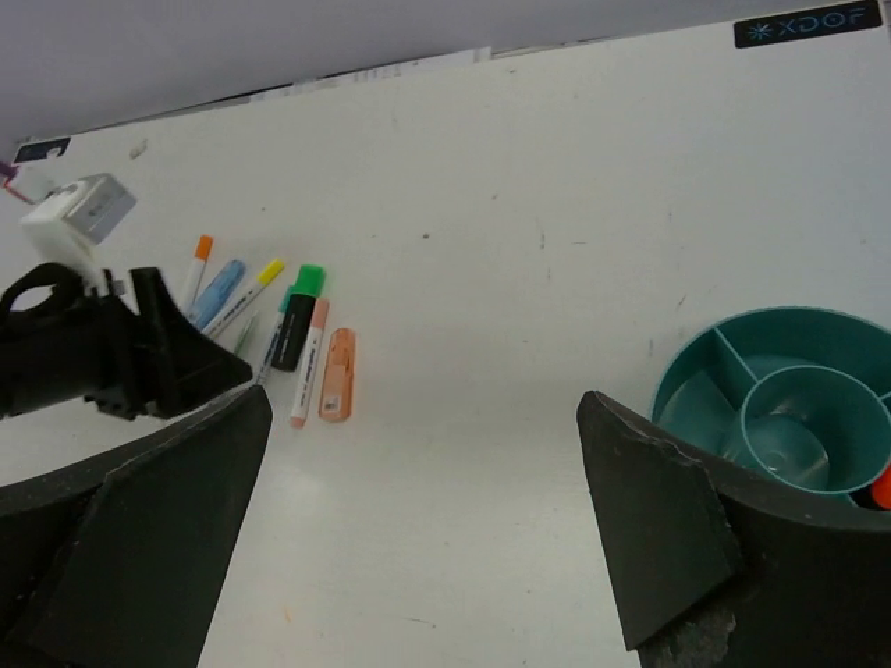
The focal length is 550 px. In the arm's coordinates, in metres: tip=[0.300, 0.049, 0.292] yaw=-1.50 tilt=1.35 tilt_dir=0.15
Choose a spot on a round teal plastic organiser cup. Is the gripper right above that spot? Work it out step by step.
Round teal plastic organiser cup: at (781, 390)
Going straight down, the gripper lands at: (562, 526)
Offset right in the image ≈ 0.135 m
Offset up in the image ≈ 0.056 m
Image right, in the arm's axes = (cos(yaw), sin(yaw)) = (cos(-1.50), sin(-1.50)) = (0.071, -0.997)
Image up, in the arm's axes = (-sin(yaw), cos(yaw)) = (0.997, 0.071)
Move = offset right × image right + offset up × image up = 0.135 × (0.071, -0.997) + 0.056 × (0.997, 0.071) = (0.065, -0.131) m
Goal = tip + move = (0.300, 0.049) + (0.065, -0.131) = (0.365, -0.082) m
Distance to move = √(0.065² + (-0.131)²) = 0.146 m
Lined up (within 0.02 m)? 0.146 ≥ 0.02, so no
